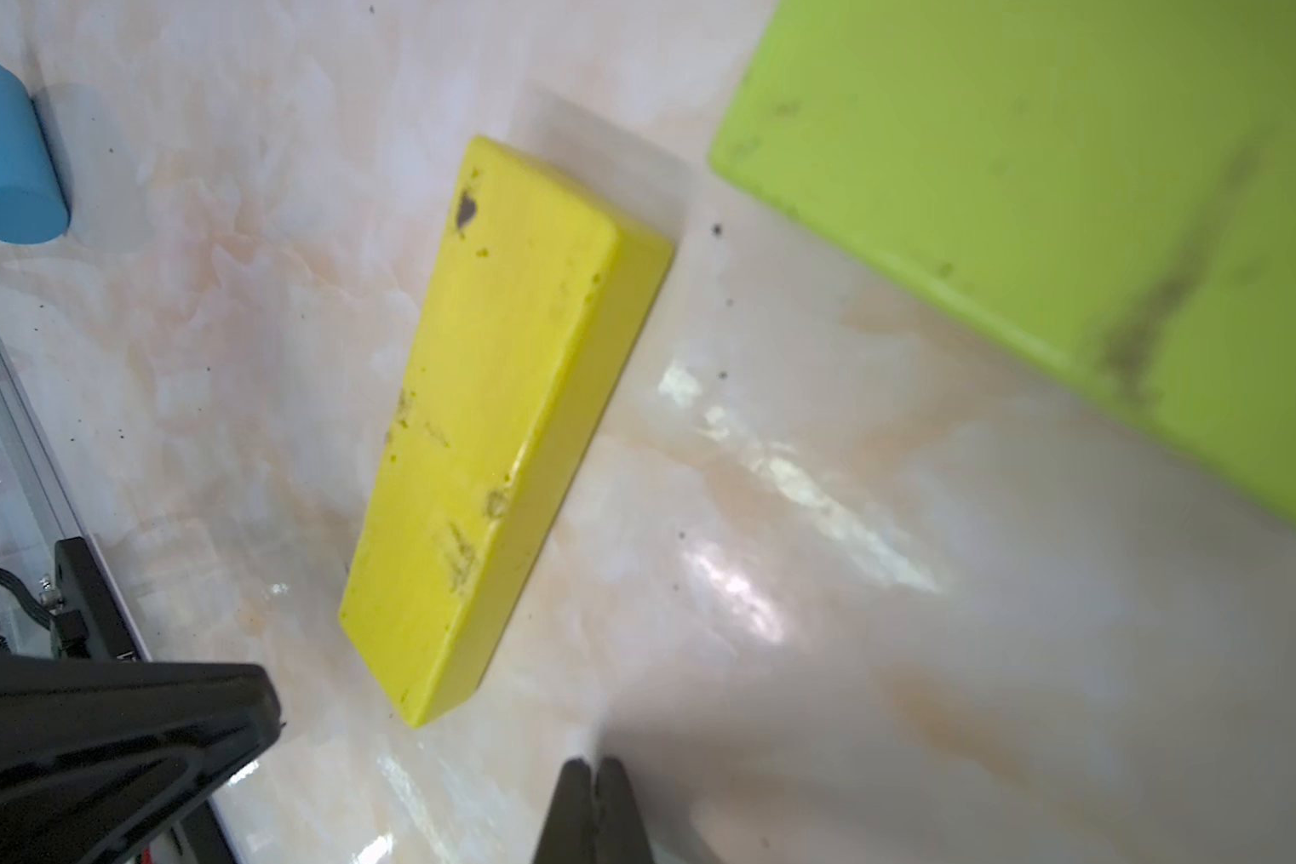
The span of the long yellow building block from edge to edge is 2.9 centimeters.
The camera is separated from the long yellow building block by 6.9 centimeters.
